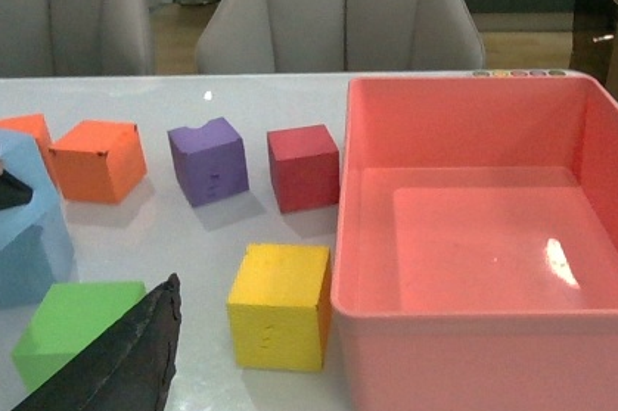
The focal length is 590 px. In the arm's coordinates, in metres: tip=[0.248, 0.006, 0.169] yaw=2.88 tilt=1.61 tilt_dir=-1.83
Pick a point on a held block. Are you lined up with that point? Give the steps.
Held block: at (27, 174)
Going straight down, the gripper lands: below the image
Gap right in the image ≈ -0.246 m
Gap up in the image ≈ 0.284 m
Image right, in the arm's axes = (cos(yaw), sin(yaw)) = (cos(2.88), sin(2.88)) = (-0.966, 0.259)
Image up, in the arm's axes = (-sin(yaw), cos(yaw)) = (-0.259, -0.966)
Move = gap right * image right + gap up * image up = -0.246 * (-0.966, 0.259) + 0.284 * (-0.259, -0.966) = (0.164, -0.338) m
Target = tip + move = (0.248, 0.006) + (0.164, -0.338) = (0.412, -0.332) m
Distance to move = sqrt(0.164^2 + (-0.338)^2) = 0.376 m
Lined up (within 0.02 m)? 0.376 >= 0.02, so no
